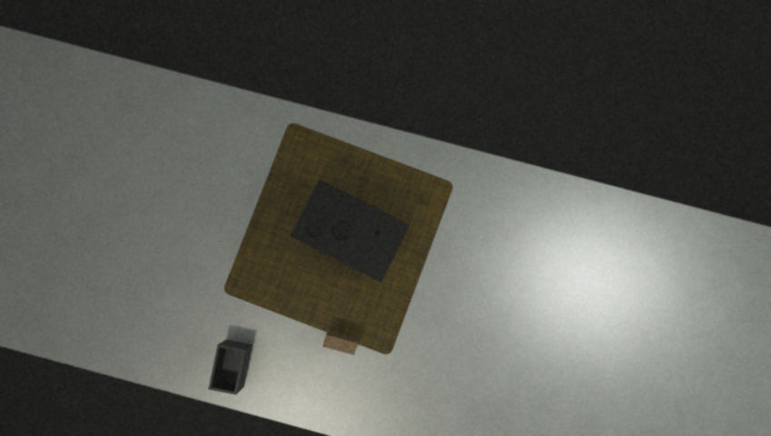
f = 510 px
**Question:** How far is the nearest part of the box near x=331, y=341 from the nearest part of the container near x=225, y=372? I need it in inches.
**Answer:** 4.8

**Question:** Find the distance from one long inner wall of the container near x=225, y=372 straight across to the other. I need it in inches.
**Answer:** 1.5

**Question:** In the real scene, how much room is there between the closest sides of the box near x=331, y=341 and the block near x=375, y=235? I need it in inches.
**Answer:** 4.1

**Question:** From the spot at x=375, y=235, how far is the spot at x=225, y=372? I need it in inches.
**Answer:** 13.6

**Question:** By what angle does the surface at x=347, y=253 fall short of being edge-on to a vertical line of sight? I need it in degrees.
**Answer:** 90

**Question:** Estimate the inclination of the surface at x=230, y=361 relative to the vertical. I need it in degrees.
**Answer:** 90

